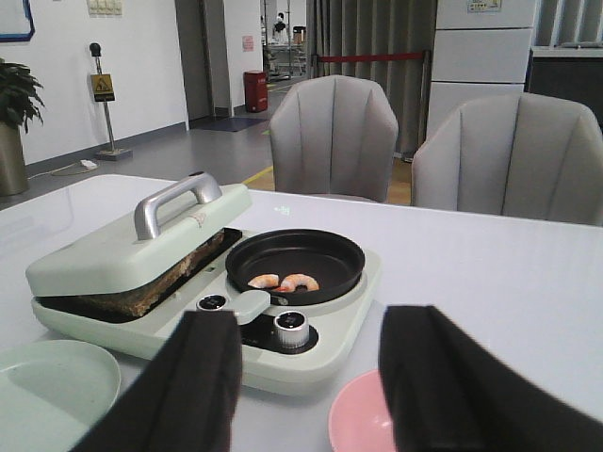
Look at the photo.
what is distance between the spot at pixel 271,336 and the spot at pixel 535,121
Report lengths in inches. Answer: approx. 42 inches
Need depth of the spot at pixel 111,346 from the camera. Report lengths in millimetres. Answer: approx. 479 millimetres
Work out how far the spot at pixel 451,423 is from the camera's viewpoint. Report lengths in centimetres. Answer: approx. 7 centimetres
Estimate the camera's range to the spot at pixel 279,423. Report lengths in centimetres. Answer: approx. 42 centimetres
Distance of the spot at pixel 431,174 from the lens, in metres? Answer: approx. 1.26 metres
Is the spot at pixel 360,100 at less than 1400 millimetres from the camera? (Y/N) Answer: N
